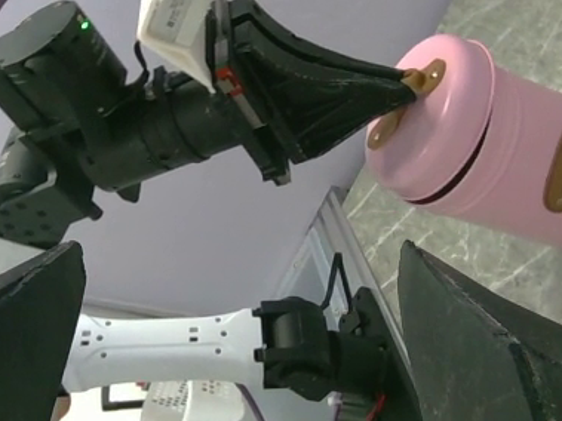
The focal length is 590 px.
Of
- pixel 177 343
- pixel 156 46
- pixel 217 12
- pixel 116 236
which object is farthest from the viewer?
pixel 116 236

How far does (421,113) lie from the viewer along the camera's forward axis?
1.163 ft

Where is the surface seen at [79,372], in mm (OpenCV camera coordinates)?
(-191, 154, 551)

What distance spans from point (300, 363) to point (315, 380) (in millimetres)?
27

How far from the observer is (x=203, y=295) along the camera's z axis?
942 millimetres

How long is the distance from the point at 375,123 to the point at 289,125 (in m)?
0.079

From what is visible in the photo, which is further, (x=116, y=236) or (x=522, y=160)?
(x=116, y=236)

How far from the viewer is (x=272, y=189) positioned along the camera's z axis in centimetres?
84.8

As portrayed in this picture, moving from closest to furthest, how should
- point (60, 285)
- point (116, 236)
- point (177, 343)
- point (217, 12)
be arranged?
point (60, 285), point (217, 12), point (177, 343), point (116, 236)

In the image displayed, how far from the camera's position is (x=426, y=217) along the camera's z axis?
25.22 inches

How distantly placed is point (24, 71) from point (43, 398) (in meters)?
0.234

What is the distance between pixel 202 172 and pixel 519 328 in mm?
738

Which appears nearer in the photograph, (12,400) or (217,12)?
(12,400)

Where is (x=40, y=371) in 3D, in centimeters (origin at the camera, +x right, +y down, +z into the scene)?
(-5.0, 3.3, 12.0)

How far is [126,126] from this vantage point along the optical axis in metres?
0.347

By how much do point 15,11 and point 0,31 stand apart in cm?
3.2

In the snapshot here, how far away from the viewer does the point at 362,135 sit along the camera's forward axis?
32.04 inches

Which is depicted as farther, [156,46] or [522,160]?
[522,160]

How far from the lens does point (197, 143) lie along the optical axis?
35.1cm

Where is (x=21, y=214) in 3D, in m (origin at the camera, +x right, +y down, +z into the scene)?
(-0.166, 0.002, 0.366)

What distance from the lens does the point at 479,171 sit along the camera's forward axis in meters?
0.344

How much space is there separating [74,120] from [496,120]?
24.5 cm

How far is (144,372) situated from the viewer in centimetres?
56.4
